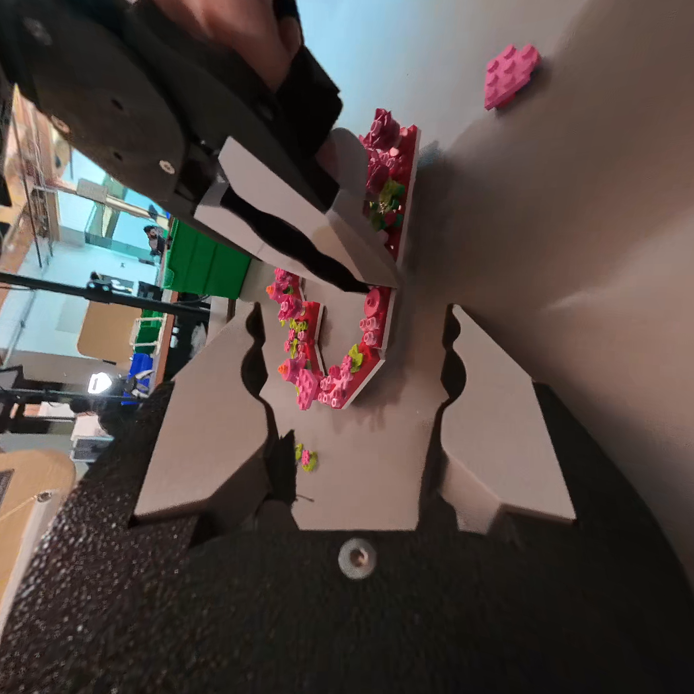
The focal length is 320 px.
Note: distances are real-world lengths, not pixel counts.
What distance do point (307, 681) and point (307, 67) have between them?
0.536ft

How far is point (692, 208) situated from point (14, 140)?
7794 mm

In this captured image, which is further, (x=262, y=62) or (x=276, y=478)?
(x=276, y=478)

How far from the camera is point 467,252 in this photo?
0.489 feet

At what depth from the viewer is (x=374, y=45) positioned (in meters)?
0.270

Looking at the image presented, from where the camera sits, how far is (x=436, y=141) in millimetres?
181

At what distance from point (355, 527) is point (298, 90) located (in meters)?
0.208

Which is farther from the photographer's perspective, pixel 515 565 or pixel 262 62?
pixel 262 62

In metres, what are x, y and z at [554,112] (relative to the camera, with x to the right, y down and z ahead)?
(0.084, -0.096, 0.125)

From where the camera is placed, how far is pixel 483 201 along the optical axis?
0.147 meters

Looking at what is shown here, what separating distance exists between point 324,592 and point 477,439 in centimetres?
4.5

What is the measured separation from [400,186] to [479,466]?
0.151m

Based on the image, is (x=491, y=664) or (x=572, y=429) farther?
(x=572, y=429)

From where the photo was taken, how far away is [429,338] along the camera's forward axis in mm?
160

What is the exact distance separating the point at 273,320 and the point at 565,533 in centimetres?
32.6

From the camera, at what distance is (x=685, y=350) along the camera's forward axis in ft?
0.275

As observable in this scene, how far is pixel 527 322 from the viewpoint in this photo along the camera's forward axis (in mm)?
120

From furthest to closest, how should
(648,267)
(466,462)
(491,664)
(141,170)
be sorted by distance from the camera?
(141,170) > (648,267) > (466,462) > (491,664)

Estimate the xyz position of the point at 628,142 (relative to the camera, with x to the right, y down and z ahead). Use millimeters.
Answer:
(94, -68, 102)

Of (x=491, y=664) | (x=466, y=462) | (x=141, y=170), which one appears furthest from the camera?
(x=141, y=170)

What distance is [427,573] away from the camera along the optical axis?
0.161 ft

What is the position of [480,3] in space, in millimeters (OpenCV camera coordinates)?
(75, -192, 170)

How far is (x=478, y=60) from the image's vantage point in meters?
0.164
